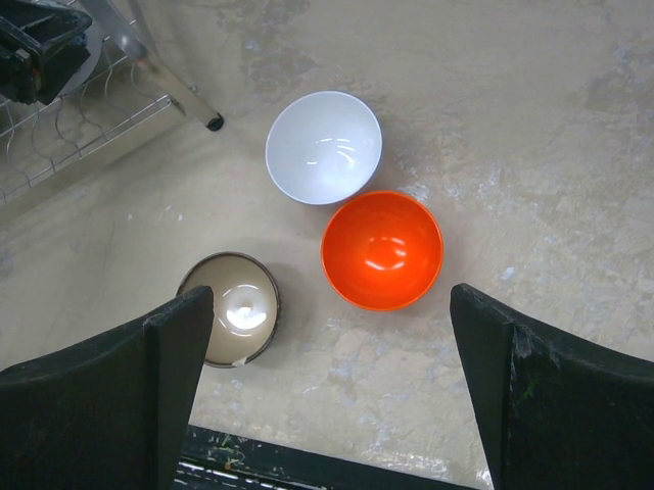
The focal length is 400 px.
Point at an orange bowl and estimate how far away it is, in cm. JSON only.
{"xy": [382, 252], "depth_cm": 40.6}
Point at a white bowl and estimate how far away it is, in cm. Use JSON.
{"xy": [323, 145], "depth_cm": 43.0}
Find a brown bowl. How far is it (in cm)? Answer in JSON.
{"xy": [246, 291], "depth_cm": 44.9}
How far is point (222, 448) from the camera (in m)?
0.431
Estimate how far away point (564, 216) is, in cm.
39.5
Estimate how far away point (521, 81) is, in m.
0.426
